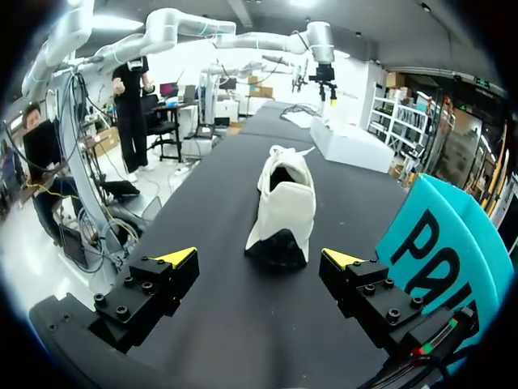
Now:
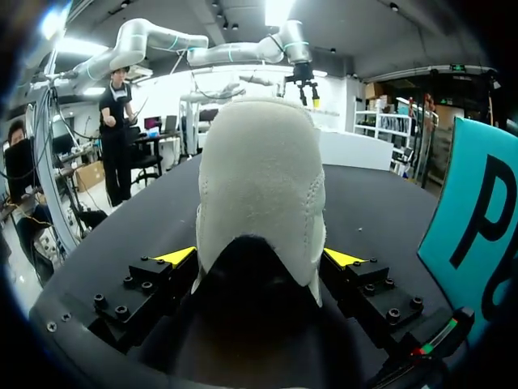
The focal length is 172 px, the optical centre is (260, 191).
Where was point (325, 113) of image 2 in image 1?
[343, 95]
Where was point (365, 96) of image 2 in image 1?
[386, 83]
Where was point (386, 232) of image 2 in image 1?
[362, 231]
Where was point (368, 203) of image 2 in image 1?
[357, 206]
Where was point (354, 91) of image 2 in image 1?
[375, 77]
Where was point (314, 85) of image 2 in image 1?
[333, 87]
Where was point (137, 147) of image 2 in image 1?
[155, 116]
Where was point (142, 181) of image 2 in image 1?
[158, 146]
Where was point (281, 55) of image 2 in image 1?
[306, 52]
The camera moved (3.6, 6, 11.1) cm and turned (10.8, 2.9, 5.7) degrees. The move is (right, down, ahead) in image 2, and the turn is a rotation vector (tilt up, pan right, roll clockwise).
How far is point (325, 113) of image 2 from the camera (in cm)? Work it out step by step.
In image 1: (343, 95)
Lens distortion: too large to triangulate
Depth by eye ≈ 386.5 cm
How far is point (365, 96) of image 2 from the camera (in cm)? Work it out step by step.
In image 1: (386, 83)
Lens distortion: too large to triangulate
Depth by eye ≈ 378.5 cm
